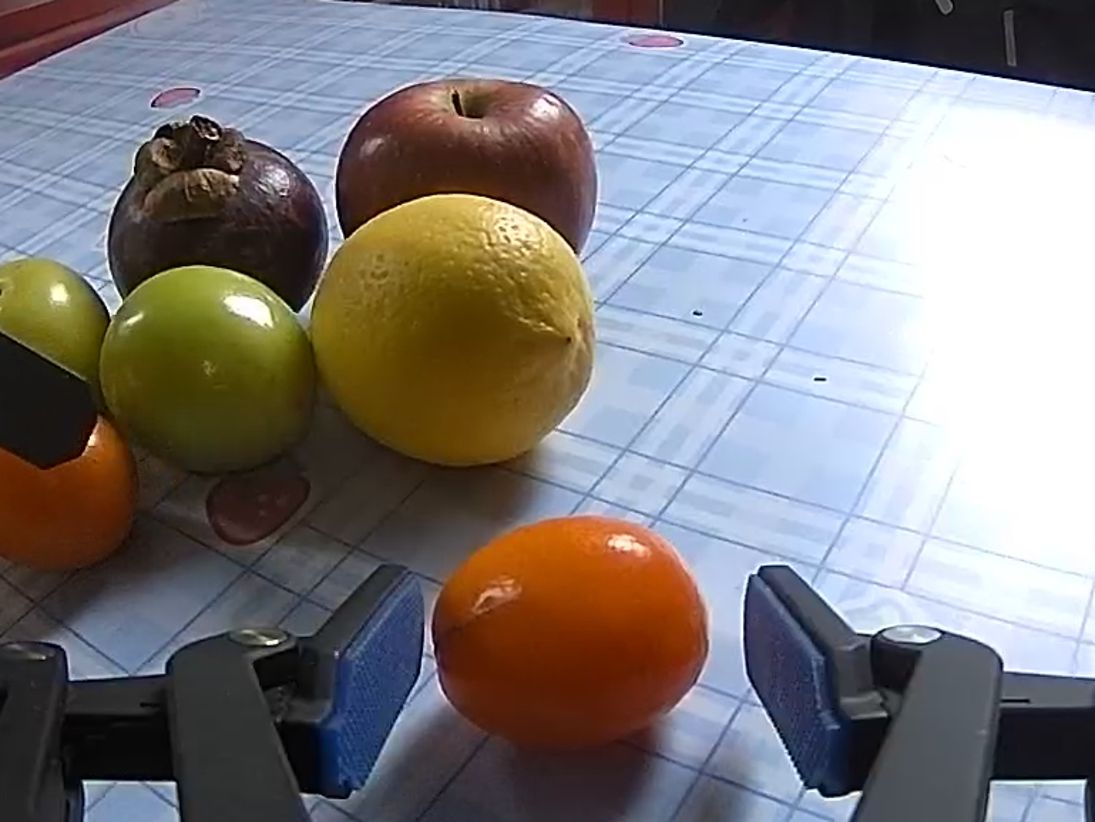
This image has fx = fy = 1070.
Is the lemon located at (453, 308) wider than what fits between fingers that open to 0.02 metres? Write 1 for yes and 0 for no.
1
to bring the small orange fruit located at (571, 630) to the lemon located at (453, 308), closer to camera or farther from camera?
farther
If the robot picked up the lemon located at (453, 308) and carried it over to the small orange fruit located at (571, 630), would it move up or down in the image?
down
